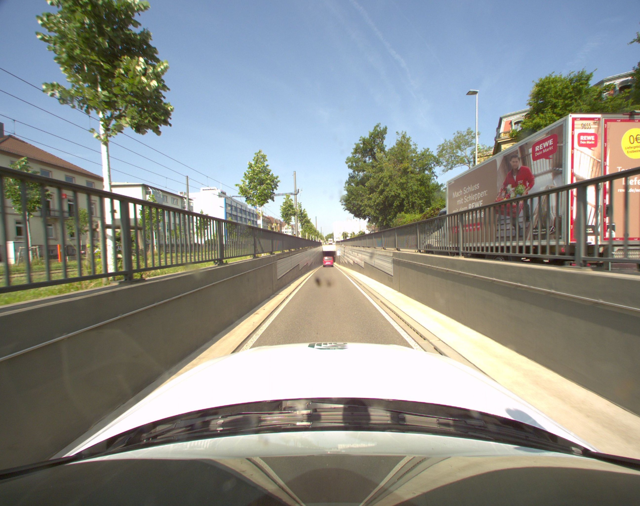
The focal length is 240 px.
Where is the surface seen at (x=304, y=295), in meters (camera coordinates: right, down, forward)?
(-0.78, 1.65, 9.12)

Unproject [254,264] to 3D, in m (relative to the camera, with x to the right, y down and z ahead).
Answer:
(-2.04, 0.38, 6.96)

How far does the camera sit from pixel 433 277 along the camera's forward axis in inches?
244

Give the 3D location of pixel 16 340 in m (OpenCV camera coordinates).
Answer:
(-2.08, 0.59, 1.61)

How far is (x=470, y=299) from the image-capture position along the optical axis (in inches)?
180

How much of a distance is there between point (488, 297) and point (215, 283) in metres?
4.87

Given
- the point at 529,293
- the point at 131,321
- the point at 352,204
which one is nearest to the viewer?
the point at 131,321

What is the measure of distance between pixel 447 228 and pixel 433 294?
67.2 inches

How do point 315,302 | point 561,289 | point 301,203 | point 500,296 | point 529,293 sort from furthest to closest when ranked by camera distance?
1. point 301,203
2. point 315,302
3. point 500,296
4. point 529,293
5. point 561,289

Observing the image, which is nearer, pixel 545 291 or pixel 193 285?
pixel 545 291

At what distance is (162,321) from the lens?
3.05 metres

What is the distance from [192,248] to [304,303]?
4006 mm

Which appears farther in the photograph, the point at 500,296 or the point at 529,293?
the point at 500,296

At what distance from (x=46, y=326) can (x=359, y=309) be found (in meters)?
5.83

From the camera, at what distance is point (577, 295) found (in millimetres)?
2626

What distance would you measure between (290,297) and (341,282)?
5.44 m

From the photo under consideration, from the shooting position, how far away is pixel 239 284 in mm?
5801

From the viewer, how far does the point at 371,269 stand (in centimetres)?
1477

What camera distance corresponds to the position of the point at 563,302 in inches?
109

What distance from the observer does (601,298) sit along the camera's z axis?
2.38 metres

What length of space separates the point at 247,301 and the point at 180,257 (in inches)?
109

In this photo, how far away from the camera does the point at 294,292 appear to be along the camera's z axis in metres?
9.82
